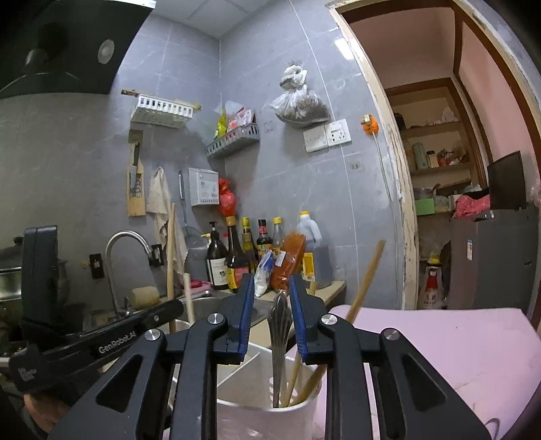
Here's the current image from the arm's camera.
When you look at this photo, can you tell me which of the two, pixel x=289, y=240 or pixel x=265, y=64, is positioned farther away from the camera that took it?
Answer:
pixel x=265, y=64
Is it the case that pixel x=420, y=342 is closer to the camera than pixel x=270, y=304? (Y/N)
Answer:
Y
Camera distance of pixel x=321, y=345?
Answer:
6.7 centimeters
camera to pixel x=378, y=174 distance pls
Answer:
57.2 centimeters
In this picture, how far from the camera is pixel x=388, y=146?
Answer:
54.2 centimeters
Please compute the straight-line distance between pixel x=420, y=342 and pixel x=265, y=64.
Answer:
115.6 centimeters
